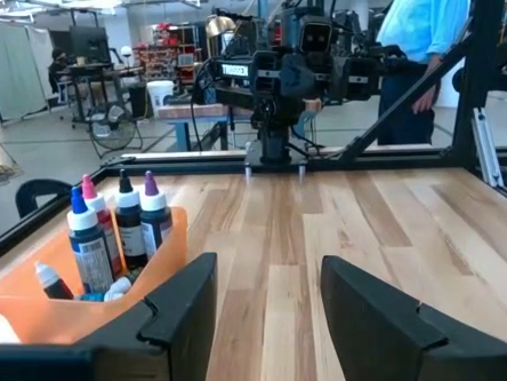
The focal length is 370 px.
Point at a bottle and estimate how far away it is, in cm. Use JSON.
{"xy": [86, 230], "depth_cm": 36.8}
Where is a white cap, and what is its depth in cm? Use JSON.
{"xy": [48, 278], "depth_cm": 34.1}
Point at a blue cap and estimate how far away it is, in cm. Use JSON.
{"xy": [75, 195], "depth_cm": 36.4}
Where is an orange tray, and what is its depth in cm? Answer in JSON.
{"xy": [48, 320], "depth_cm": 30.1}
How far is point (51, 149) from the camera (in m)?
4.019
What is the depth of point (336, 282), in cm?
9.4
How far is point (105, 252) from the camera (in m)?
0.385
